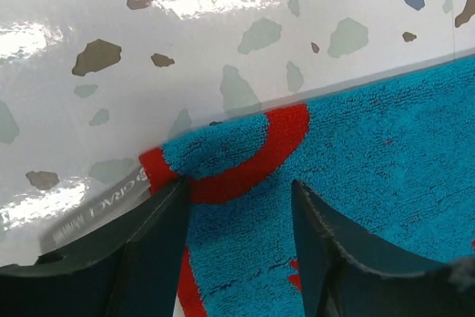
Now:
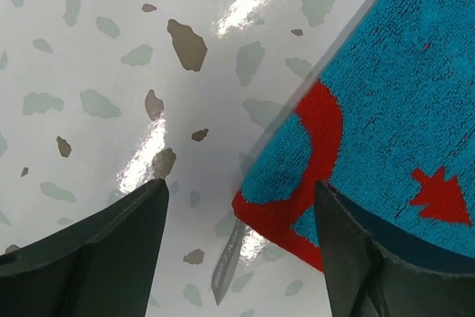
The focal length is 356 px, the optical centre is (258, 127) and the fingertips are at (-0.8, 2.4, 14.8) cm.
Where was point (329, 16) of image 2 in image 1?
[345, 58]
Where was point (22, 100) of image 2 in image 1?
out of view
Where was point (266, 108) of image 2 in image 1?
[241, 89]
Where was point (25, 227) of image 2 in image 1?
out of view
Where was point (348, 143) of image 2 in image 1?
[281, 174]
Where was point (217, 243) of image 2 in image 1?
[84, 181]
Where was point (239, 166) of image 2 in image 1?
[173, 120]
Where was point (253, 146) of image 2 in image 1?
[203, 114]
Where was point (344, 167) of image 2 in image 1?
[264, 193]
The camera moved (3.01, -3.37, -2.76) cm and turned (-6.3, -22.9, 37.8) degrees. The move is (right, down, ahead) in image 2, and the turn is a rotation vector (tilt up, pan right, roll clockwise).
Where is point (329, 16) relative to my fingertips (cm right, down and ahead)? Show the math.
Same point in image 1: (345, 58)
Lens distortion: small
Corrected for the turn = (345, 58) rotated by (6.3, 22.9, -37.8) degrees = (422, -96)
Parallax in y = -96 - 16 = -112 px
Pixels from centre = -96 - 127 = -223 px
Depth = (focal length × move down - pixels from centre × move ahead) / parallax = (356 × (-3.37) - (-223) × (-2.76)) / (-112) = (-1199.72 - 615.48) / (-112) = -1815.2 / (-112) = 16.2 cm
Right of the camera = (x - centre x) × depth / focal length = (329 - 258) × 16.2 / 356 = 3.2 cm
Down from the camera = (y - centre y) × depth / focal length = (16 - 127) × 16.2 / 356 = -5.1 cm
Offset = (right, down, depth) - fingertips = (3.2, -5.1, 16.2) - (-0.8, 2.4, 14.8) = (4.0, -7.5, 1.4) cm
Is that point where the fingertips would close? no
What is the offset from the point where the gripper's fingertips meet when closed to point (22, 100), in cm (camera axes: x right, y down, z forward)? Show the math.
Same point in image 1: out of view, so can't triangulate
Depth ≈ 16.4 cm
Right of the camera = (x - centre x) × depth / focal length = (22 - 258) × 16.4 / 356 = -10.9 cm
Down from the camera = (y - centre y) × depth / focal length = (100 - 127) × 16.4 / 356 = -1.2 cm
Offset = (right, down, depth) - fingertips = (-10.9, -1.2, 16.4) - (-0.8, 2.4, 14.8) = (-10.1, -3.6, 1.6) cm
Is that point where the fingertips would close? no
